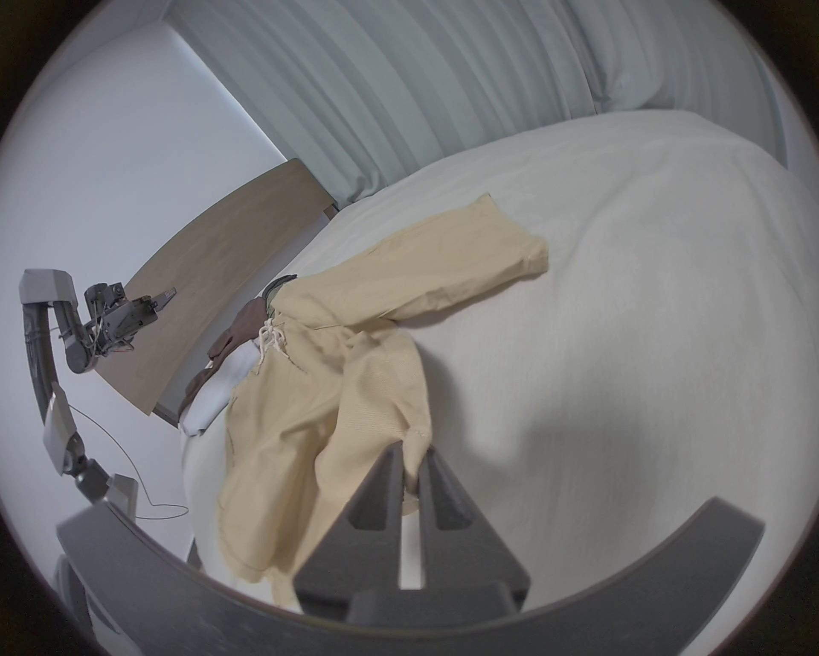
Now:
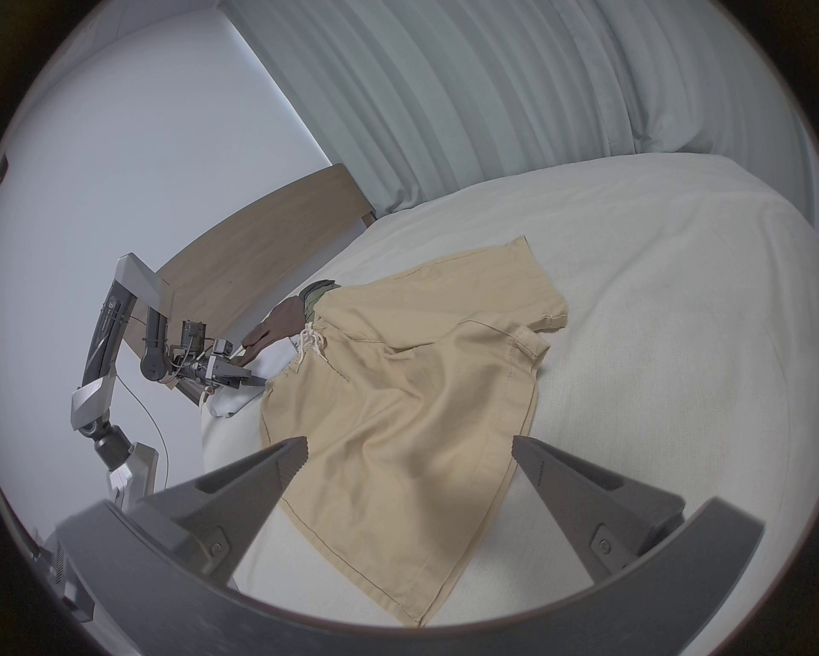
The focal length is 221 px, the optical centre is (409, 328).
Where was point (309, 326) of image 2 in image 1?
[268, 323]
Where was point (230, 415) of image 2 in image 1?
[202, 432]
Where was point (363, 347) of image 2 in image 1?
[322, 335]
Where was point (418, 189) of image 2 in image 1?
[378, 174]
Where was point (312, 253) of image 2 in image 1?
[276, 253]
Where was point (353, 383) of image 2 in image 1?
[310, 374]
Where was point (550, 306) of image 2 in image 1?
[525, 248]
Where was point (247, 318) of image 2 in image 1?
[215, 329]
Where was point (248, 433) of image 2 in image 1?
[217, 448]
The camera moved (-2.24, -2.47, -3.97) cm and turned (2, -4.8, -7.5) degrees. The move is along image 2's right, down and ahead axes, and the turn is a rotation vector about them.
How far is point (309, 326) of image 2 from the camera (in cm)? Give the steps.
Same point in image 1: (268, 323)
Lens distortion: too large to triangulate
Estimated depth ≈ 43.7 cm
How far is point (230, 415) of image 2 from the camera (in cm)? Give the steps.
Same point in image 1: (202, 432)
Lens distortion: too large to triangulate
Estimated depth ≈ 40.5 cm
